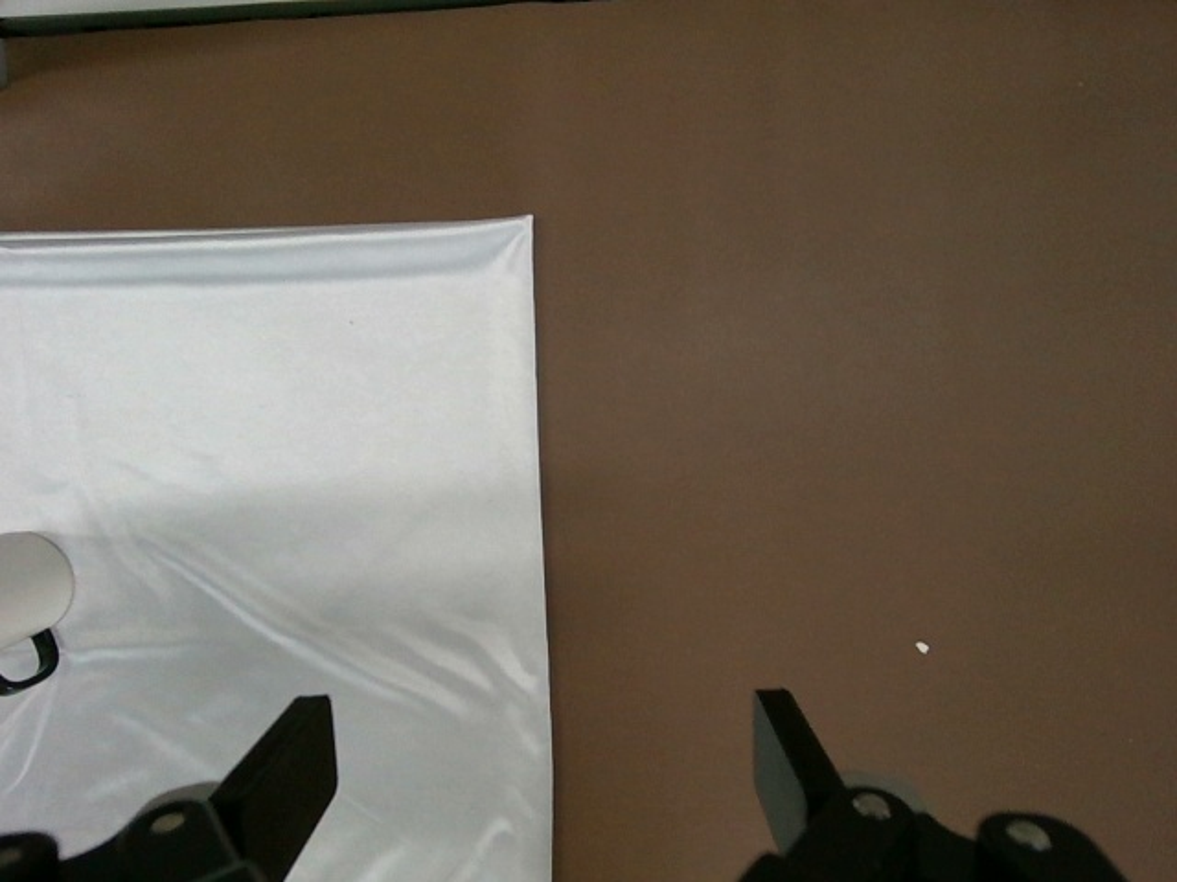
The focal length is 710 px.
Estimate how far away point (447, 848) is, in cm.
58.5
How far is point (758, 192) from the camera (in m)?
0.550
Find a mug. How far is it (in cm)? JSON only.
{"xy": [30, 577], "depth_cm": 57.2}
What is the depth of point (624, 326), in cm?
56.0
